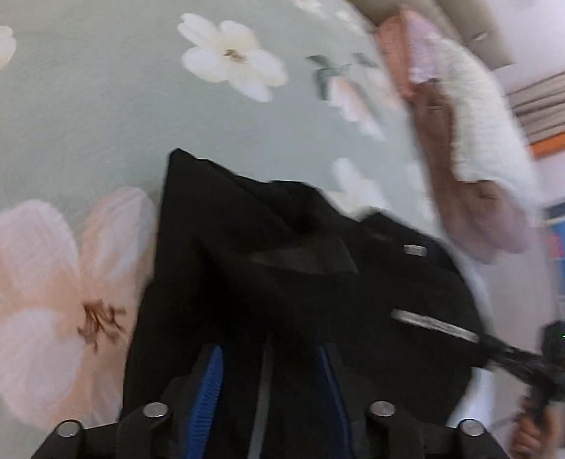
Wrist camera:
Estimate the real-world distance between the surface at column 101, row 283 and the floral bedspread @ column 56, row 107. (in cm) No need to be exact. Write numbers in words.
seventeen centimetres
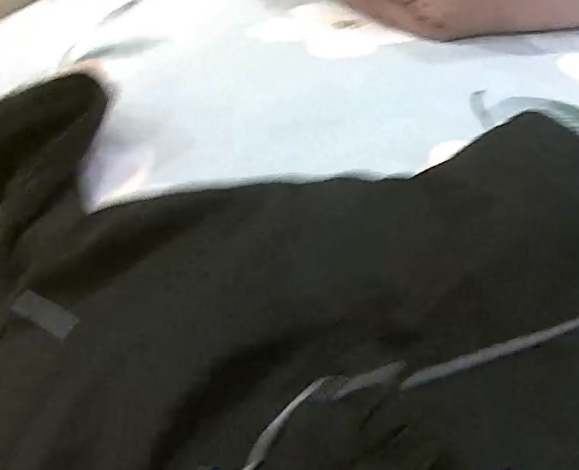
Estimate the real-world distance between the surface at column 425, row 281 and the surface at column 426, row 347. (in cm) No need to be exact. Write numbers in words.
three centimetres
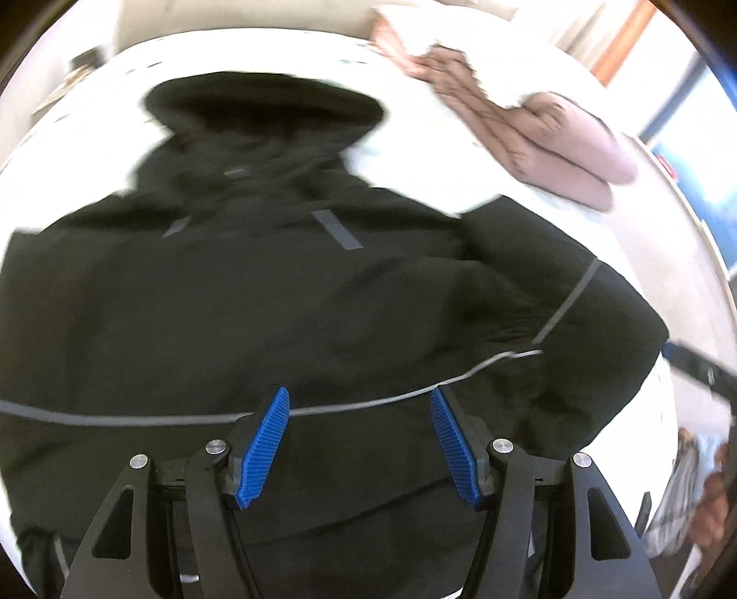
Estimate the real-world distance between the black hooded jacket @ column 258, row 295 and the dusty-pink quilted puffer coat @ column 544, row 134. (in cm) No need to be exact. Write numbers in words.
sixty centimetres
